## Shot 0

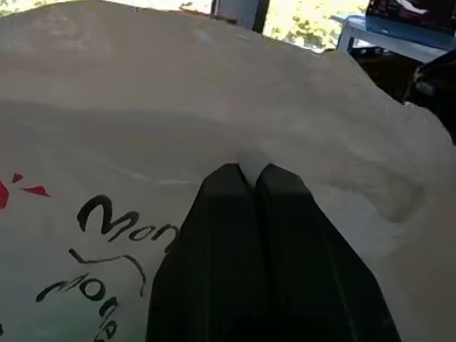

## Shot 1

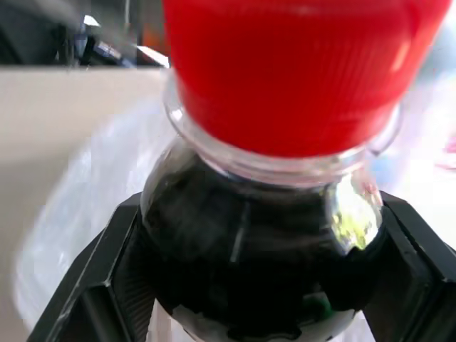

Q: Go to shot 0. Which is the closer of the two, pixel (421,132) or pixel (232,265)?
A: pixel (232,265)
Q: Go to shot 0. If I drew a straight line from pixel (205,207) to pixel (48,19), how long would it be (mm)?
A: 78 mm
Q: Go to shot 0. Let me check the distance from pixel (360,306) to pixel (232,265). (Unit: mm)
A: 18 mm
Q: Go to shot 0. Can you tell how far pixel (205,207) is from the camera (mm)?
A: 78 mm
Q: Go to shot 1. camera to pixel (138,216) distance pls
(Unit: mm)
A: 68 mm
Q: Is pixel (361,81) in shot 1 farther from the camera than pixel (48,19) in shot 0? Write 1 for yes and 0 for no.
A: 0
